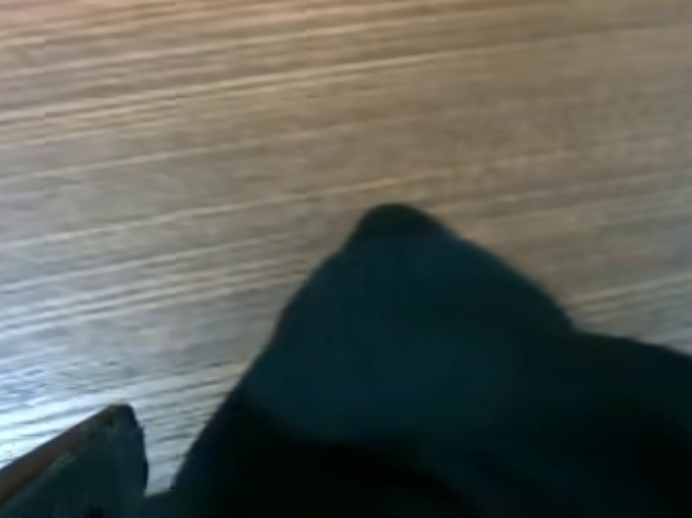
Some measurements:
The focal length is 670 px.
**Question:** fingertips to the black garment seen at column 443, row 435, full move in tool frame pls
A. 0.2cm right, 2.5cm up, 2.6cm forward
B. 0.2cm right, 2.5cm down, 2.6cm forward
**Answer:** B

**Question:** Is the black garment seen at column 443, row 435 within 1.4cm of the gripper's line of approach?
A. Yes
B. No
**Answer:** B

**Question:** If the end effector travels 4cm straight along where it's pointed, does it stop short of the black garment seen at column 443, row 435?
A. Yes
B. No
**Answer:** B

